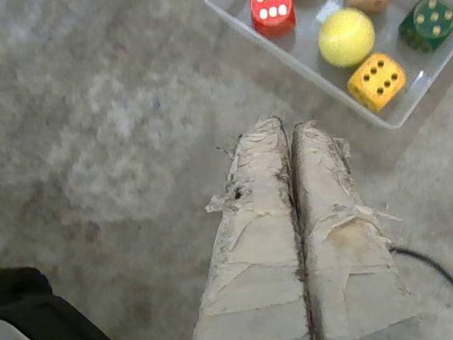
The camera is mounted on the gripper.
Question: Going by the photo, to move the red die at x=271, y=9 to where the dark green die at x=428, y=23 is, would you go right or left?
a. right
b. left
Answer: a

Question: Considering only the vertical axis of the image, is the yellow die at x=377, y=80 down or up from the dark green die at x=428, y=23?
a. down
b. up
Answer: a

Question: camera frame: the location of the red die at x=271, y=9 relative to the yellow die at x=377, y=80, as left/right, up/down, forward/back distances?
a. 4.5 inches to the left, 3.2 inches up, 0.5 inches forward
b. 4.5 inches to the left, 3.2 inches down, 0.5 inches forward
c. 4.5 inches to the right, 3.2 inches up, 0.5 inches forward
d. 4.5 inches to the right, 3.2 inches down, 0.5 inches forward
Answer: a

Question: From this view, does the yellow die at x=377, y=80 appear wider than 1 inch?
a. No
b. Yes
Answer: b

